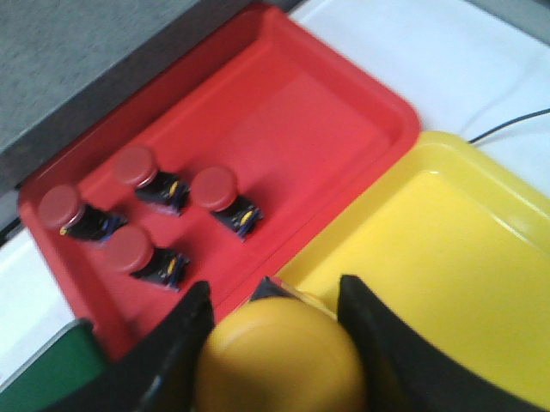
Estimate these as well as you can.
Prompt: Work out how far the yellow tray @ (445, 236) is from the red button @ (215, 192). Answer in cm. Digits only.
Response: 18.8

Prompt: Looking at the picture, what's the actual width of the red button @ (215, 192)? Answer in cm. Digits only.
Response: 3.6

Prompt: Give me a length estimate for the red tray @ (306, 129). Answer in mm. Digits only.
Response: 328

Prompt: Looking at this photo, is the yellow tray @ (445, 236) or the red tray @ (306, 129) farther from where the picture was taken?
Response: red tray

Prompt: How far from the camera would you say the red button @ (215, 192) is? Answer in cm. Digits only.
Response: 32.0

